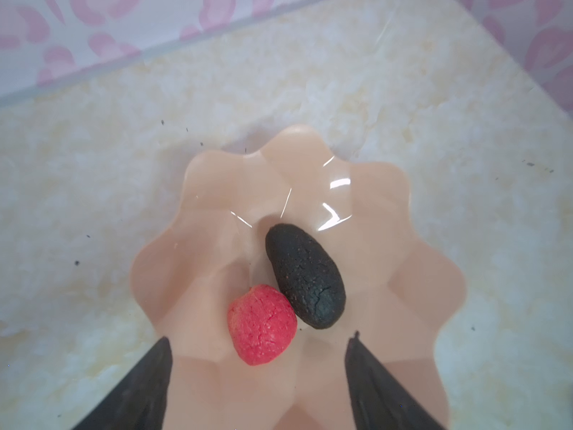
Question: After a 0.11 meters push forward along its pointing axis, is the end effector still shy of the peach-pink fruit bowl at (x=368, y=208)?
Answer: Yes

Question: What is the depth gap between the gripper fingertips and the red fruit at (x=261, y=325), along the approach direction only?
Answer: ~65 millimeters

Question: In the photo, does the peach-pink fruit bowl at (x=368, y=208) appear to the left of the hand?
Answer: No

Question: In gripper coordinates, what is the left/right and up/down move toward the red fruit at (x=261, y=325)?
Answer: Right: 4 millimeters and down: 62 millimeters

